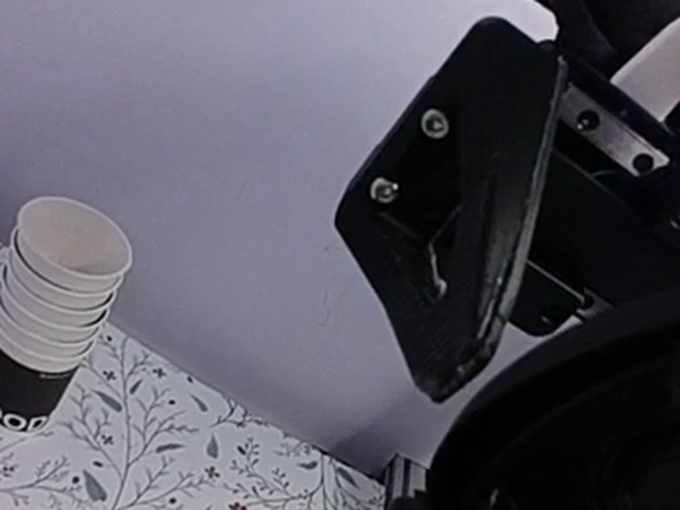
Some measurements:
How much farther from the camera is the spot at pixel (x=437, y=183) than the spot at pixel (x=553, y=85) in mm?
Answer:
26 millimeters
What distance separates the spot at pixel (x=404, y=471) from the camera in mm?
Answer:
766 millimeters
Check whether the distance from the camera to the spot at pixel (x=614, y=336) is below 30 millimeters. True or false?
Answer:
False
